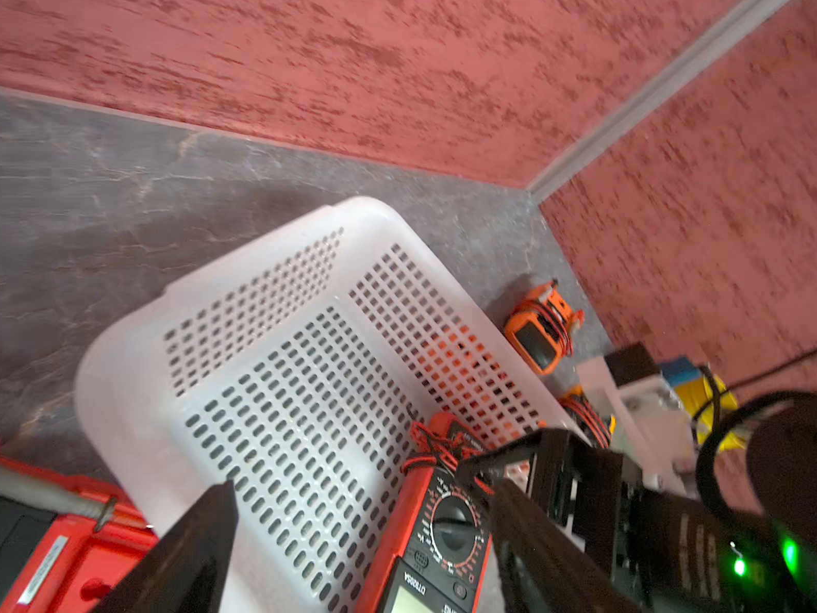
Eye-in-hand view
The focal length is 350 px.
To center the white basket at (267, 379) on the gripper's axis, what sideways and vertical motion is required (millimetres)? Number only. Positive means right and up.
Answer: (-82, -105)
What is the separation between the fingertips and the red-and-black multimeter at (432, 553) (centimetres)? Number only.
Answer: 22.1
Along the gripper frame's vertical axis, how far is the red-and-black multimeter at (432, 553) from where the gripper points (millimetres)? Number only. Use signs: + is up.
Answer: -193
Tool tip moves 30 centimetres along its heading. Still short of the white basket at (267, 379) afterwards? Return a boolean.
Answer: false
